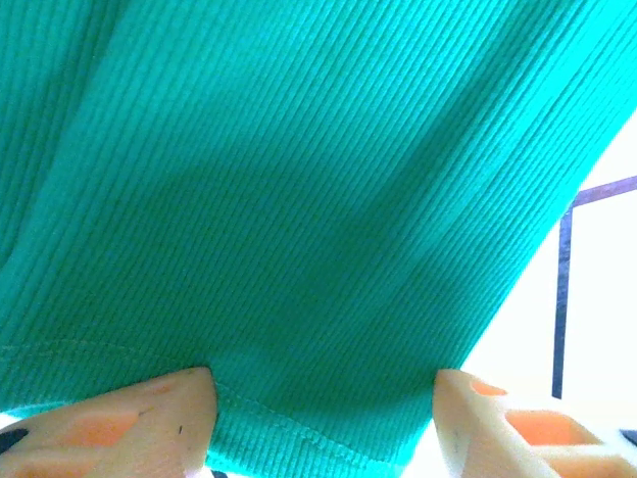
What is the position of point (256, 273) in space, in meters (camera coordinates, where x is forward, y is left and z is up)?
(0.083, 0.013, -0.007)

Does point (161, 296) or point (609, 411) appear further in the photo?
point (609, 411)

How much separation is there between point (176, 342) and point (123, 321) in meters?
0.012

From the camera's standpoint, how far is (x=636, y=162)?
0.093 meters

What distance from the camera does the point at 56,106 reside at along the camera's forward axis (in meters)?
0.072

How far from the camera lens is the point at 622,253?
10.3 cm

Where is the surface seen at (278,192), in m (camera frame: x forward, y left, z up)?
(0.079, 0.008, 0.009)

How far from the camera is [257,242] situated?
8.1 cm

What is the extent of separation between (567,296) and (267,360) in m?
0.079

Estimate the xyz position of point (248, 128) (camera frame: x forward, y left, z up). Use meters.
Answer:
(0.076, 0.013, 0.021)

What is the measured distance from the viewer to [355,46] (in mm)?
73

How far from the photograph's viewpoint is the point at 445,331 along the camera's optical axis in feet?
0.298

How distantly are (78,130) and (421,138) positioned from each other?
6.4cm

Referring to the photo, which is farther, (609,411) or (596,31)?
(609,411)

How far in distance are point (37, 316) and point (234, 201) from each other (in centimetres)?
4.5

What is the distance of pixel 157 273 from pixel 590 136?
0.092 metres

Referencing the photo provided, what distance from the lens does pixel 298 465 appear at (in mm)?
93

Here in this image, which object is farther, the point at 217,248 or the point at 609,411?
the point at 609,411

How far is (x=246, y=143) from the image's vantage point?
77mm

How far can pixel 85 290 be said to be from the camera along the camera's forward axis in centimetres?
7.9
